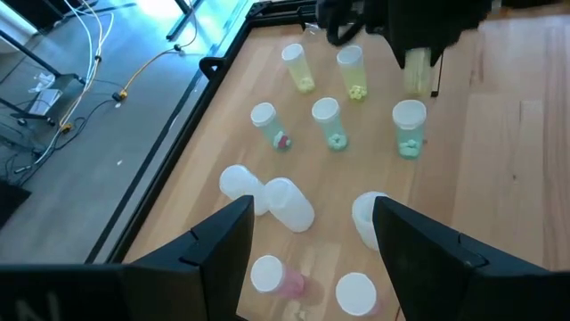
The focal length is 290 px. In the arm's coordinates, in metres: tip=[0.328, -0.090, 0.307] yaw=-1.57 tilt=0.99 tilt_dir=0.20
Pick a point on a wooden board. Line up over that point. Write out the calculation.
Wooden board: pixel (485, 181)
Spot straight below the gripper: (351, 279)
Gap right in the picture ≈ 0.177 m
Gap up in the picture ≈ 0.154 m
Picture right, in the arm's axes = (cos(yaw), sin(yaw)) = (cos(-1.57), sin(-1.57)) = (0.001, -1.000)
Picture up, in the arm's axes = (-sin(yaw), cos(yaw)) = (1.000, 0.001)
Move = gap right × picture right + gap up × picture up = 0.177 × (0.001, -1.000) + 0.154 × (1.000, 0.001) = (0.154, -0.177) m
New position = tip + move = (0.328, -0.090) + (0.154, -0.177) = (0.482, -0.267) m
Length of the move = √(0.154² + (-0.177)²) = 0.235 m
Lined up to begin with (within 0.02 m)? 0.235 ≥ 0.02, so no
